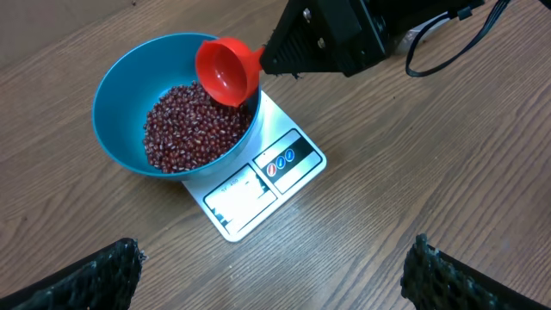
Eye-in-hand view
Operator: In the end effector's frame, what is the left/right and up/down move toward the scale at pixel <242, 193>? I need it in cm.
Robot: Shift 3.9 cm to the left and 10.9 cm down.
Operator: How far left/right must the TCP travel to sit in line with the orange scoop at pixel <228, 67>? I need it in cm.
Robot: Should be 4.8 cm to the left.
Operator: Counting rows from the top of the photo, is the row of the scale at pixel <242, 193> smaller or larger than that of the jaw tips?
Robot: The row number is smaller for the scale at pixel <242, 193>.
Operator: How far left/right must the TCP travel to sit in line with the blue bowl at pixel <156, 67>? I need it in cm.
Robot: Should be 14.1 cm to the left.
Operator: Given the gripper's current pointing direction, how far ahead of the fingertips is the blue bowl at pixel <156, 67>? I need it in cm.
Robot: That'd be 26.7 cm.
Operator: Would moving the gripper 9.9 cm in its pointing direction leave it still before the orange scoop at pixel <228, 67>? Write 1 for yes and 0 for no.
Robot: 1
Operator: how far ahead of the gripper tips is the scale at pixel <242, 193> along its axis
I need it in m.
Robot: Something like 0.201 m.
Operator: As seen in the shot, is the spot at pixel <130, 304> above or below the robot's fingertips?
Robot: In the shot, the spot at pixel <130, 304> is below the robot's fingertips.
